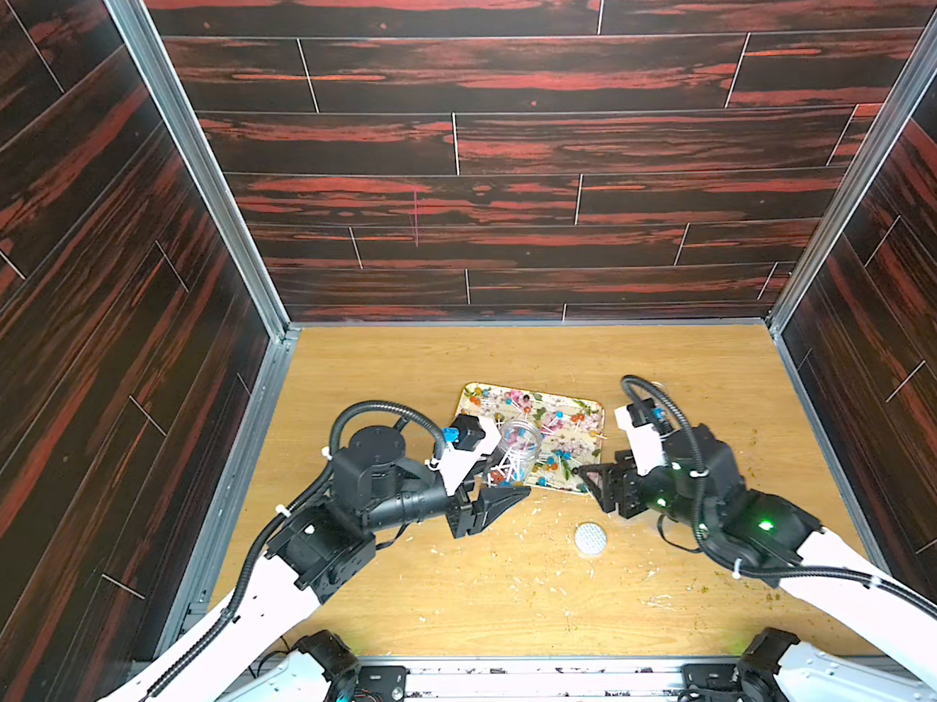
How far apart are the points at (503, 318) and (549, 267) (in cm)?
18.7
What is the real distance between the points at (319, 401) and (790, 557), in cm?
90.5
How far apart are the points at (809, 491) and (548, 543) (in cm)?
50.0
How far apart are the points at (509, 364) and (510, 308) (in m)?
0.15
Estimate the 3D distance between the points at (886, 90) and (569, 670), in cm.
105.6
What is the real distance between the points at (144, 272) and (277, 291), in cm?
38.5
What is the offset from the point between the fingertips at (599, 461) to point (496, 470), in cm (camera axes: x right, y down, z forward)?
-14.9, -0.9, -12.0
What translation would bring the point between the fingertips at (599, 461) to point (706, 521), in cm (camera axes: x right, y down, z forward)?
7.9, 3.2, -19.7
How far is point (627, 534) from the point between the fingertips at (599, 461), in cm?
22.6
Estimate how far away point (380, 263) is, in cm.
110.2
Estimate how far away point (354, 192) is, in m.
0.97
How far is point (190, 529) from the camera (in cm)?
92.4
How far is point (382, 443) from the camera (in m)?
0.53
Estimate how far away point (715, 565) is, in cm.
54.9
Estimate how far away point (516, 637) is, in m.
0.80
